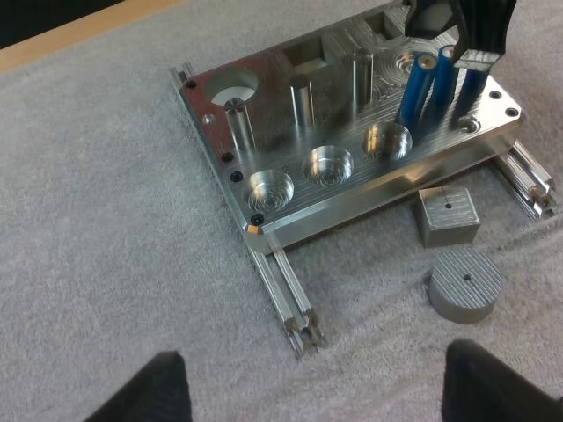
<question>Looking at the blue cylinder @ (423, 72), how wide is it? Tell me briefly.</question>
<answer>Around 1.7 centimeters across.</answer>
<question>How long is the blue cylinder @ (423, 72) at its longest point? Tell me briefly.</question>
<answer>5.9 centimeters.</answer>
